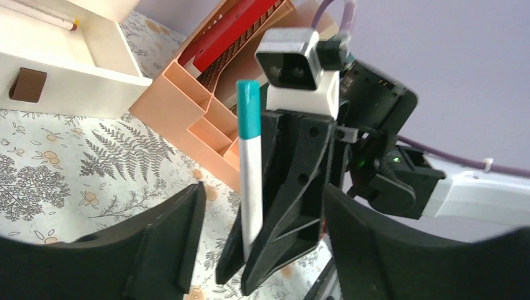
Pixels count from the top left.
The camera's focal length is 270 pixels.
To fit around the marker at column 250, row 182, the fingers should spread 0.5 inches.
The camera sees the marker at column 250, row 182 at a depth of 6.1 inches.
